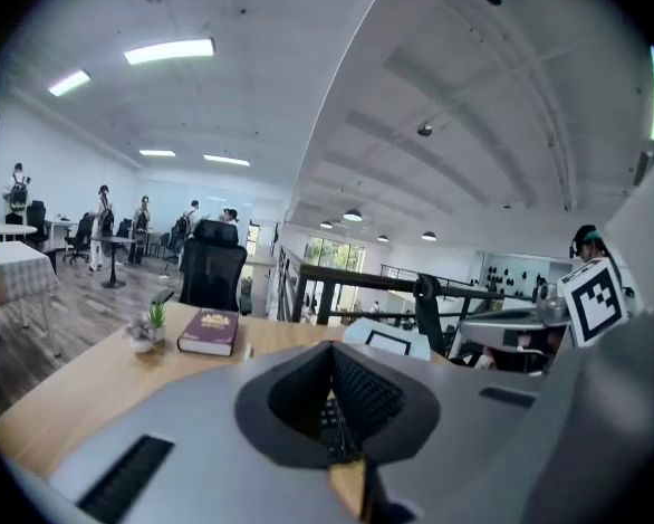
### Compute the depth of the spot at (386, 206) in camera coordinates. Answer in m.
5.66 m.

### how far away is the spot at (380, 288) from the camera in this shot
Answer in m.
0.95 m.

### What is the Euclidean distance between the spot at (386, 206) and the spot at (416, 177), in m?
1.85 m.

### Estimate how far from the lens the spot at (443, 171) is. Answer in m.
3.28 m.

